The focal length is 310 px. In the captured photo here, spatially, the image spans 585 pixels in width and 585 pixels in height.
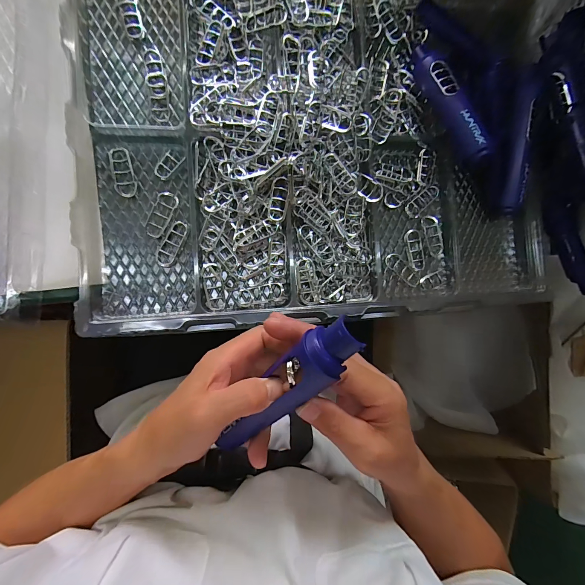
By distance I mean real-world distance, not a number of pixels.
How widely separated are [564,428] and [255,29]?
1083 mm

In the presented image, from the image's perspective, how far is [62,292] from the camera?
353 mm

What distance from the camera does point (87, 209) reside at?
326 mm

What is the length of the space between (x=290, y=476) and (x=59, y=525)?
0.652ft

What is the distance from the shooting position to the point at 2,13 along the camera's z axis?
0.33m

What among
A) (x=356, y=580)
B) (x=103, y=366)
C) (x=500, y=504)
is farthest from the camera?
(x=500, y=504)

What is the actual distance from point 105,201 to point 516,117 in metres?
0.50

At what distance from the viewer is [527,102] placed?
38.0 centimetres

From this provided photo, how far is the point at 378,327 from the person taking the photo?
86.2 centimetres

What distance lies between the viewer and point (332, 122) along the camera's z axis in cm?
36.0

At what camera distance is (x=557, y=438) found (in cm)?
80.9

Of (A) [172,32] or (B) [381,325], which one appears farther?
(B) [381,325]

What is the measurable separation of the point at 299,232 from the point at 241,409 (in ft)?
0.72

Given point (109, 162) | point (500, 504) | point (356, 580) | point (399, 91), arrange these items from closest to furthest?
point (356, 580) < point (109, 162) < point (399, 91) < point (500, 504)

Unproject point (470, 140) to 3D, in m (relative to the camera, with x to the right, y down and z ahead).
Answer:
(0.199, -0.170, 0.349)

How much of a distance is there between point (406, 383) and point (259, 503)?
72.2 centimetres

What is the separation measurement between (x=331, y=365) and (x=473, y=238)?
1.090 feet

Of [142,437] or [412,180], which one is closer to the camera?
[142,437]

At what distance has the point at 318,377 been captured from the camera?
20.3 cm

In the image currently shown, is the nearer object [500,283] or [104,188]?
[104,188]

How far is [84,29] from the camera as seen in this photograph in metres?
0.34

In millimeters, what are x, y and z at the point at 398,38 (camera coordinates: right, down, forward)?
(138, -330, 406)

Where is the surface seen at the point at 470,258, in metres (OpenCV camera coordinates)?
(0.239, -0.046, 0.417)
